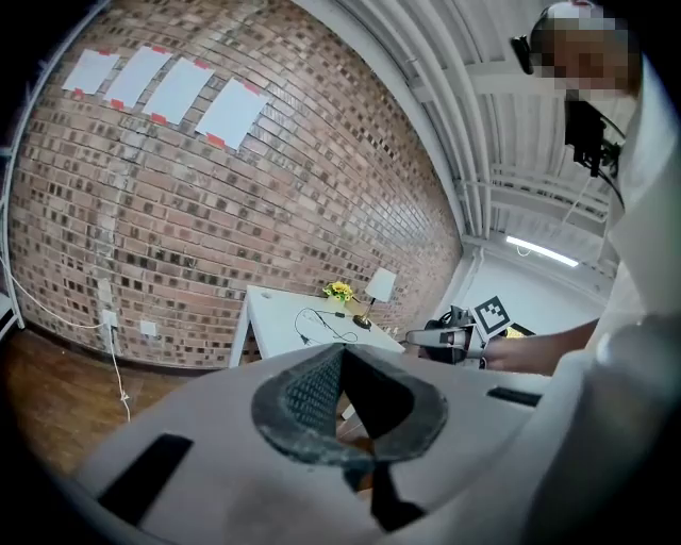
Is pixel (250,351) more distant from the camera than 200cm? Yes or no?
no

